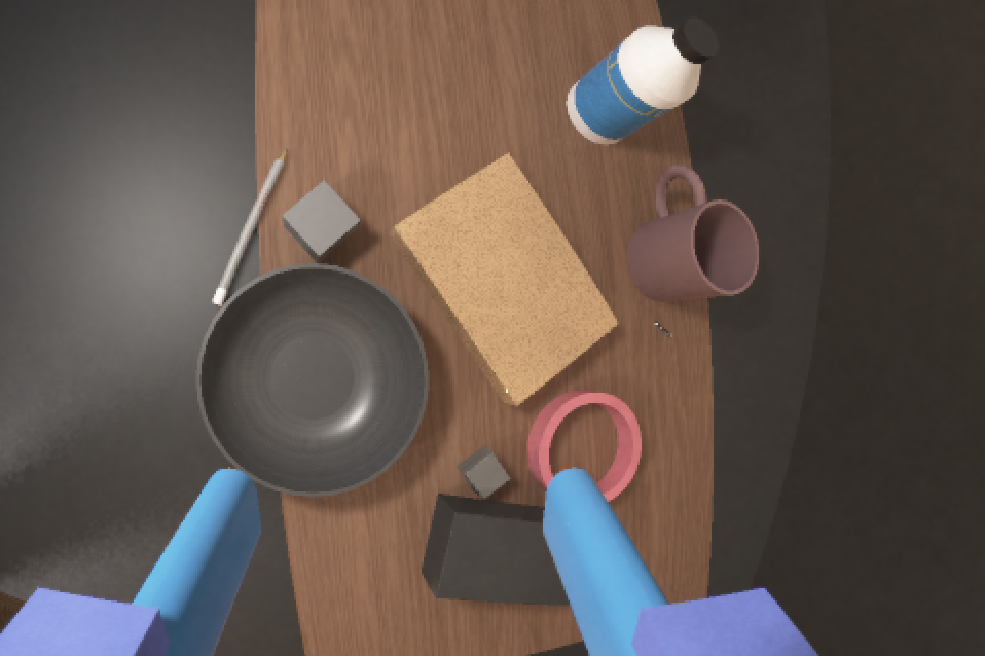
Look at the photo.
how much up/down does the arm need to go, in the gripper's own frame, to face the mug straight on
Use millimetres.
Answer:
39 up
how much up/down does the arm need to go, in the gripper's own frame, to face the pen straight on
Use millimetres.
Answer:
49 up
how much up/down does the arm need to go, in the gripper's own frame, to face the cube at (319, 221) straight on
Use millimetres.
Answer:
54 up
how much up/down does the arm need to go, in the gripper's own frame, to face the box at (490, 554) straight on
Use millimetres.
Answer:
170 down
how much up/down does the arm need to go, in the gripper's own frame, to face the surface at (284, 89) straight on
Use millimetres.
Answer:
156 up
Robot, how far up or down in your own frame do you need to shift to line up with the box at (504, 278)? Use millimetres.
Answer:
12 up
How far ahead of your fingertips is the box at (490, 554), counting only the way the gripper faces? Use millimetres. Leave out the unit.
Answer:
217
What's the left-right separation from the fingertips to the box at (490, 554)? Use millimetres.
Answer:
59 to the right
